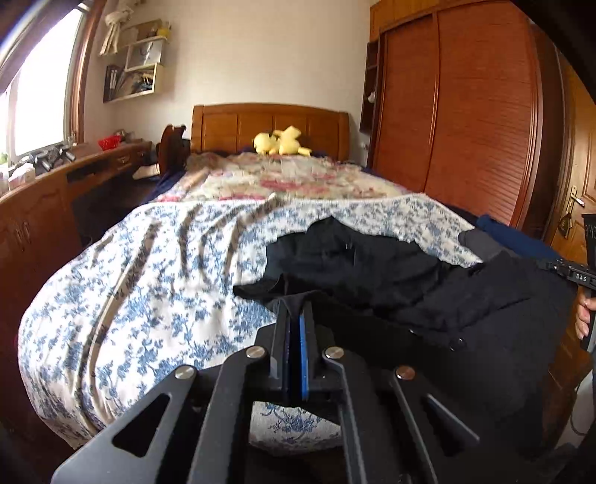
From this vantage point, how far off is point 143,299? 35.4 cm
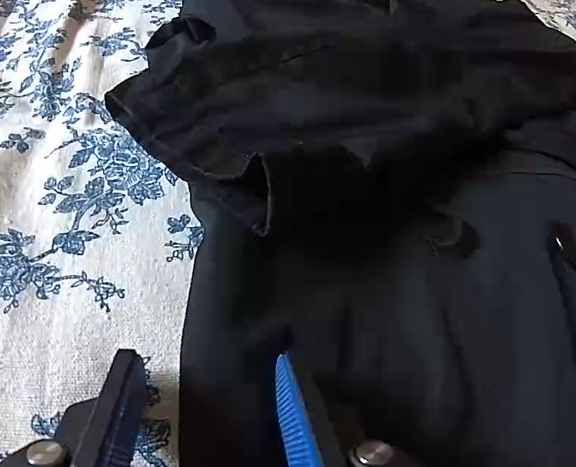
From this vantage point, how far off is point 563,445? 11.3 cm
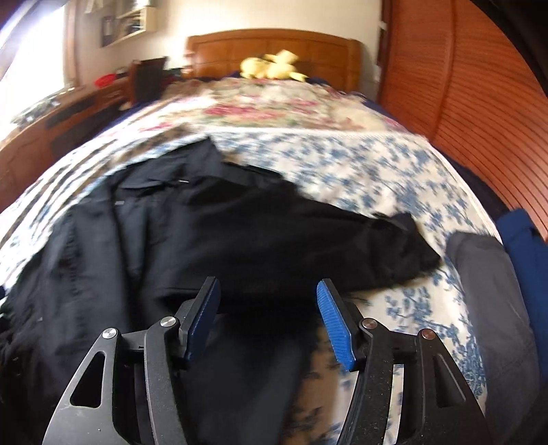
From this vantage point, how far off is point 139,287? 20.3 cm
